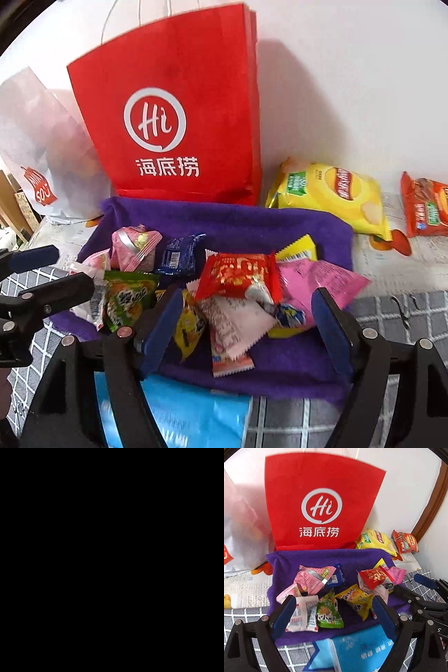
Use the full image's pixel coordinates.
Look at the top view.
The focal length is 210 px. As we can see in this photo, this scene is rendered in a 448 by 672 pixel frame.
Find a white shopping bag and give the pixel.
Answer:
(39, 145)

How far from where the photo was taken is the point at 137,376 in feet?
0.180

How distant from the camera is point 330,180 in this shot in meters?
0.278

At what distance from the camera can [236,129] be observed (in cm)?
20.3

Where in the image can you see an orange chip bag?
(436, 210)

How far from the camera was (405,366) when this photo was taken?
45mm

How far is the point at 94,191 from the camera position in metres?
0.319

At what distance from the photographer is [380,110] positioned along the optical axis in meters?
0.229

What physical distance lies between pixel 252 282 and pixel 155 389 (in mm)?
119

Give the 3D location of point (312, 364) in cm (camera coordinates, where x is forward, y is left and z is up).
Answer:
(14.8, -7.6, -12.7)

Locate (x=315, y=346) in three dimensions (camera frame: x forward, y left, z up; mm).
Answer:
(163, -84, -116)

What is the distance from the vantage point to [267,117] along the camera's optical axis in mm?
294

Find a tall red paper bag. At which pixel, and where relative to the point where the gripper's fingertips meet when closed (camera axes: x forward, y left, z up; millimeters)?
[173,114], offset (79, 72, 162)

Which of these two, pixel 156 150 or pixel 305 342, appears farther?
pixel 156 150

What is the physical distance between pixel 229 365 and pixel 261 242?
15.6 cm

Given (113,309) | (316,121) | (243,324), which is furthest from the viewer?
(316,121)

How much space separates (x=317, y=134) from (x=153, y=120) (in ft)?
0.796

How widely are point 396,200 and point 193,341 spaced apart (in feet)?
1.342

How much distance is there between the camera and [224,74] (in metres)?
0.160

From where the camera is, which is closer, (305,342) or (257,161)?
(305,342)

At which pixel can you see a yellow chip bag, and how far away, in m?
(332,196), 0.263 m
